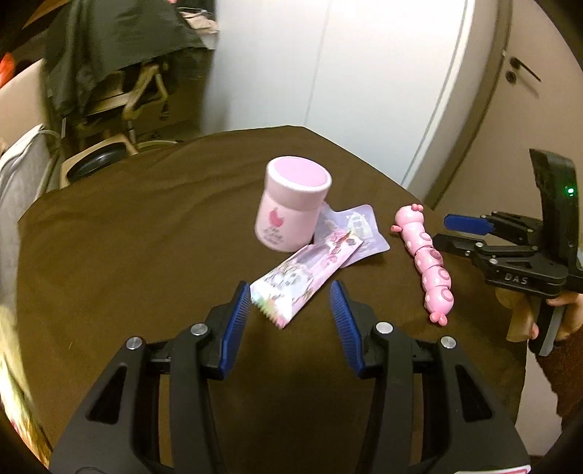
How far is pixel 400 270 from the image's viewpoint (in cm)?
20.5

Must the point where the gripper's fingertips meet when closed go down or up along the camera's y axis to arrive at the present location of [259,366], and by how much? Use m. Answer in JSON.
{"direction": "down", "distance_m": 0.049}

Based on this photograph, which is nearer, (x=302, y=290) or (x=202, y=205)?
(x=302, y=290)

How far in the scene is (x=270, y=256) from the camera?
0.187 m

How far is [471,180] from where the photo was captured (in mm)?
694

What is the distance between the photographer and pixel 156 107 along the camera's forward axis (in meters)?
0.853

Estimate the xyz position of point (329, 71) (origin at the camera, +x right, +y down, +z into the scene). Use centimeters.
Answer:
(11.8, -46.9, 51.8)

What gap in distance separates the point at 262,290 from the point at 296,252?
0.147 feet

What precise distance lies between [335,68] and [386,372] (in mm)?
685

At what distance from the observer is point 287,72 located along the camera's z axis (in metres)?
0.635

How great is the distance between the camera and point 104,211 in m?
0.174

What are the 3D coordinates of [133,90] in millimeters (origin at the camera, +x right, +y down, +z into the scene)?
(-612, -560, 582)

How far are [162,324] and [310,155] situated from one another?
12.39 inches

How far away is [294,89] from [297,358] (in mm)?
774

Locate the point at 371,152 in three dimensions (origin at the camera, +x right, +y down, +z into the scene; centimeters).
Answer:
(22.7, -22.1, 55.6)

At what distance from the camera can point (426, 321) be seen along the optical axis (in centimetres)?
16.5

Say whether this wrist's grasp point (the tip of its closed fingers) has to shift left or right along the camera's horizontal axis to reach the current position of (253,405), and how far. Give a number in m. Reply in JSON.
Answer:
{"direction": "left", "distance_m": 0.021}

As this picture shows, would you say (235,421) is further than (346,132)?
No

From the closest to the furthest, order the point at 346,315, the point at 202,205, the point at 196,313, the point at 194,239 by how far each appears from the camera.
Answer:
the point at 346,315
the point at 196,313
the point at 194,239
the point at 202,205

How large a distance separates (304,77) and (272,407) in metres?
0.780

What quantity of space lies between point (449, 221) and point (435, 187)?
86.3 centimetres

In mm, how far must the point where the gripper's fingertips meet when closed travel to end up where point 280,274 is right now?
37

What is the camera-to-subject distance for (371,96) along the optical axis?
47.0 centimetres

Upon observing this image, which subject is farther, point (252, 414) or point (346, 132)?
point (346, 132)

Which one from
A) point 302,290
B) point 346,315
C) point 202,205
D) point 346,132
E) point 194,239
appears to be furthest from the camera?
point 346,132

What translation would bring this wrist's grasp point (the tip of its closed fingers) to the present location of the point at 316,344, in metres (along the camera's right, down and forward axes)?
(0.019, 0.042, 0.009)

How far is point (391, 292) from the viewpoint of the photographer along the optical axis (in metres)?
0.183
